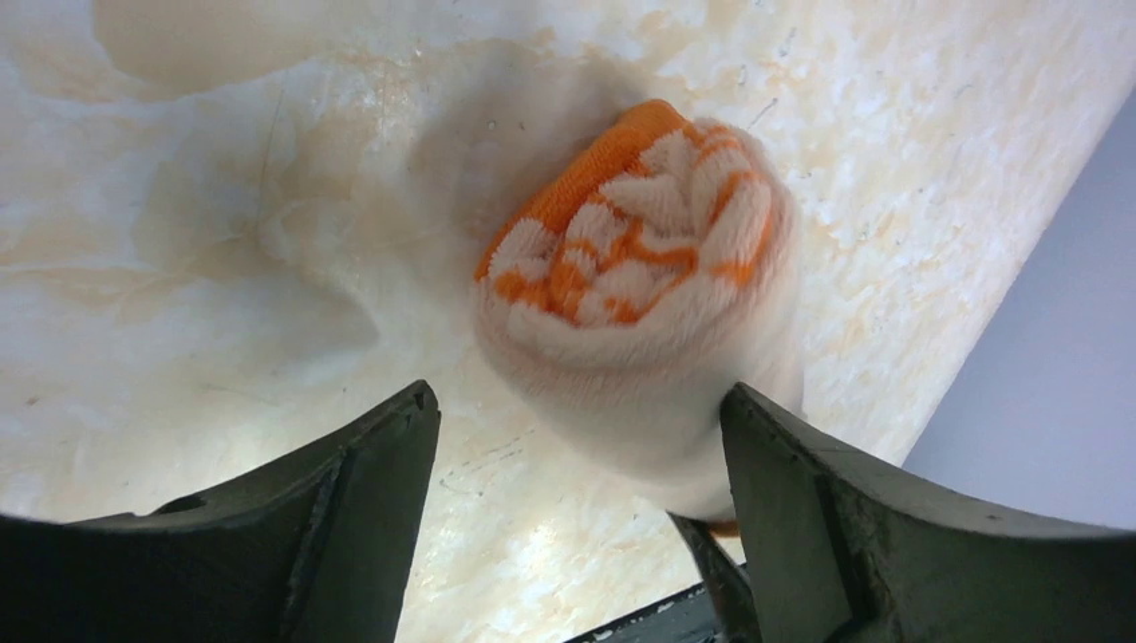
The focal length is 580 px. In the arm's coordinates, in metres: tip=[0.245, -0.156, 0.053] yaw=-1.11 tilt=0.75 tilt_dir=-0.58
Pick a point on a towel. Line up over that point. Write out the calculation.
Towel: pixel (636, 280)
Where the gripper would land: (577, 396)
Gap right in the picture ~ 0.012 m
Gap up in the picture ~ 0.032 m
Picture right, in the arm's axes = (cos(yaw), sin(yaw)) = (cos(-1.11), sin(-1.11)) = (0.445, -0.896)
Picture up, in the arm's axes = (-sin(yaw), cos(yaw)) = (0.896, 0.445)
Move = gap right * picture right + gap up * picture up = 0.012 * (0.445, -0.896) + 0.032 * (0.896, 0.445) = (0.034, 0.003) m
Goal = tip + move = (0.245, -0.156) + (0.034, 0.003) = (0.279, -0.153) m
Length of the move = sqrt(0.034**2 + 0.003**2) = 0.034 m
Lined up before the move (within 0.02 m)? 0.034 >= 0.02, so no
